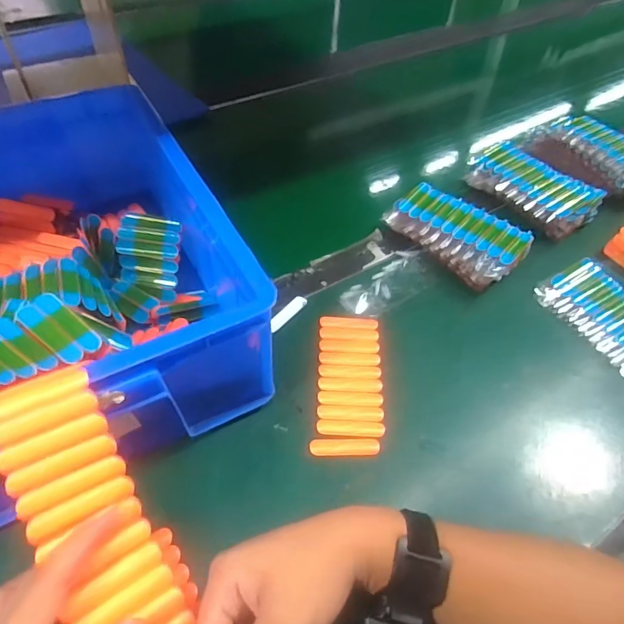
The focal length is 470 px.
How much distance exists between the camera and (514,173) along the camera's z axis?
649 mm

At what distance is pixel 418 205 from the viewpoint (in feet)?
1.963

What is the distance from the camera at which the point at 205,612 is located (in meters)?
0.286

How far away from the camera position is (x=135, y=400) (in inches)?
13.03

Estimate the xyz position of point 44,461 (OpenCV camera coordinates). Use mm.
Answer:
(-165, 93, 292)

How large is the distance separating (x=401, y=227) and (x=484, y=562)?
37.1cm

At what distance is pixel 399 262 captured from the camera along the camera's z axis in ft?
1.921

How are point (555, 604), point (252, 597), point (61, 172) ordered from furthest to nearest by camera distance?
point (61, 172) → point (555, 604) → point (252, 597)

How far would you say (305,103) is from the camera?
1.743 meters

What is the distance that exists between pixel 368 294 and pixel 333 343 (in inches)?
3.26

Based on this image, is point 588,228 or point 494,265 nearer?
point 494,265

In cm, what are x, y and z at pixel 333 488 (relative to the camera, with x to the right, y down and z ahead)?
(1.9, 15.7, 42.2)

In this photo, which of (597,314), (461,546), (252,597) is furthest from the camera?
(597,314)

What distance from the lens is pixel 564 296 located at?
0.547 metres

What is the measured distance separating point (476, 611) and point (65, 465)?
0.325m

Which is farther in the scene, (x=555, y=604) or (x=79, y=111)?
(x=79, y=111)

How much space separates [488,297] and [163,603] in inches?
18.40

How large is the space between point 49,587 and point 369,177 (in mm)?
1656

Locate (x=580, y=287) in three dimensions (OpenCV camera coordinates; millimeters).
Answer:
(312, -29, 550)

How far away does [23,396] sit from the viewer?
0.292 m

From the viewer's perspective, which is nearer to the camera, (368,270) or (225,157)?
(368,270)

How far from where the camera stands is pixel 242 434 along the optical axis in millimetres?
442

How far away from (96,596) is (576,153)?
747 millimetres
